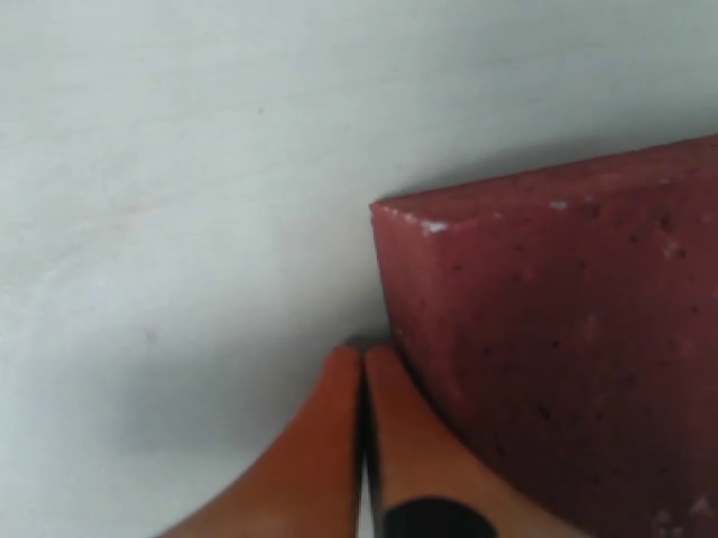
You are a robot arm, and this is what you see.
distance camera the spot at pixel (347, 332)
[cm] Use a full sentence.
From the lens, the spot at pixel (347, 332) is about 12.7 cm away.

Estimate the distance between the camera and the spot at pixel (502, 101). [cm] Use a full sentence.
Along the camera's viewing axis, the spot at pixel (502, 101) is 12.7 cm out.

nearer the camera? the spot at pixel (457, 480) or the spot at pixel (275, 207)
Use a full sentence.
Comparing the spot at pixel (457, 480) with the spot at pixel (275, 207), the nearer to the camera is the spot at pixel (457, 480).

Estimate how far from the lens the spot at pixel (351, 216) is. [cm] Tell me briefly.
The depth of the spot at pixel (351, 216) is 12.3 cm.

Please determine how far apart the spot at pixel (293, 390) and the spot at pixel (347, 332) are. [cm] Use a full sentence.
In the real scene, the spot at pixel (293, 390) and the spot at pixel (347, 332) are separated by 1.8 cm, point to point.

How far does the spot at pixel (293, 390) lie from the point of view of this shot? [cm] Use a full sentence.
In camera coordinates, the spot at pixel (293, 390) has a depth of 12.6 cm.

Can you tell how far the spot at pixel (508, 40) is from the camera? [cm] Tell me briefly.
The depth of the spot at pixel (508, 40) is 12.6 cm.

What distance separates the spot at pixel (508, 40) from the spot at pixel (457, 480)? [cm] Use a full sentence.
The real-world distance between the spot at pixel (508, 40) and the spot at pixel (457, 480) is approximately 9.7 cm.

